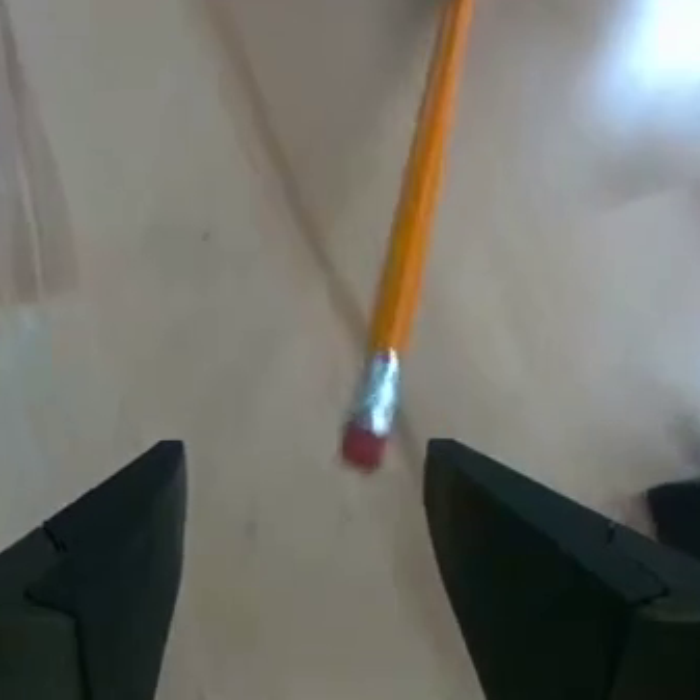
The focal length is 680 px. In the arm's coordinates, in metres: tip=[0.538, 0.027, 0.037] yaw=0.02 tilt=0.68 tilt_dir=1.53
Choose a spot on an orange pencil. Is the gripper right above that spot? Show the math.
Orange pencil: pixel (368, 428)
Spot straight below the gripper: (288, 511)
Error right in the picture ≈ 0.018 m
Error up in the picture ≈ 0.019 m
Picture right, in the arm's axes = (cos(yaw), sin(yaw)) = (cos(0.02), sin(0.02)) = (1.000, 0.020)
Picture up, in the arm's axes = (-sin(yaw), cos(yaw)) = (-0.020, 1.000)
Move = error right * picture right + error up * picture up = 0.018 * (1.000, 0.020) + 0.019 * (-0.020, 1.000) = (0.018, 0.019) m
Target = tip + move = (0.538, 0.027) + (0.018, 0.019) = (0.556, 0.046) m
Distance to move = sqrt(0.018^2 + 0.019^2) = 0.026 m
Lined up (within 0.02 m)? 0.026 >= 0.02, so no
